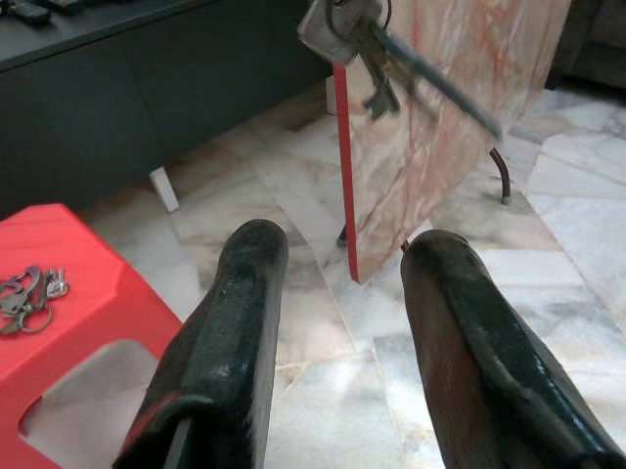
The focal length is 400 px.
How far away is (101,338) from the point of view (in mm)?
495

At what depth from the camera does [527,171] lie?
120.0 cm

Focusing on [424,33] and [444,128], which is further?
[444,128]

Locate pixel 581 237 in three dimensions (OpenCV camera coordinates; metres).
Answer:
(0.686, 0.019, 1.016)

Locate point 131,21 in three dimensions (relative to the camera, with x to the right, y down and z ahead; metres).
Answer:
(-0.379, -0.435, 0.822)

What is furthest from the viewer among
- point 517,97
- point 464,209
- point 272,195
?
point 272,195

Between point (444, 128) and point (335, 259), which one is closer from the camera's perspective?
point (444, 128)

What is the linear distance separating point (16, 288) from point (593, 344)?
1023 mm

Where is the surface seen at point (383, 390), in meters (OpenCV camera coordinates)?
(0.140, 0.324, 0.803)

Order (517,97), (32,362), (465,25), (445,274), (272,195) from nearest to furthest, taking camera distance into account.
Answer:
(445,274), (32,362), (465,25), (517,97), (272,195)

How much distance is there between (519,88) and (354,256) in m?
0.587

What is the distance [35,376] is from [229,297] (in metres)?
0.506

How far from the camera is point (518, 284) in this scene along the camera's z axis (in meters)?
0.929

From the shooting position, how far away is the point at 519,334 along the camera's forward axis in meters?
0.062

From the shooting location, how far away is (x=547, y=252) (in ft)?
3.245

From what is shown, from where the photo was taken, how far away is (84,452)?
77.9 cm

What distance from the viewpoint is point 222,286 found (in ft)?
0.232

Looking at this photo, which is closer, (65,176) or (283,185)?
(65,176)

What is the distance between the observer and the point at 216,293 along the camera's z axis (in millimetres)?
69

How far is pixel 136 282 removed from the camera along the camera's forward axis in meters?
0.534

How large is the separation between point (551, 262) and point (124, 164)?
1.055 m

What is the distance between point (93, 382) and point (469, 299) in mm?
1004

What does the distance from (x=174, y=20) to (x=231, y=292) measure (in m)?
0.972
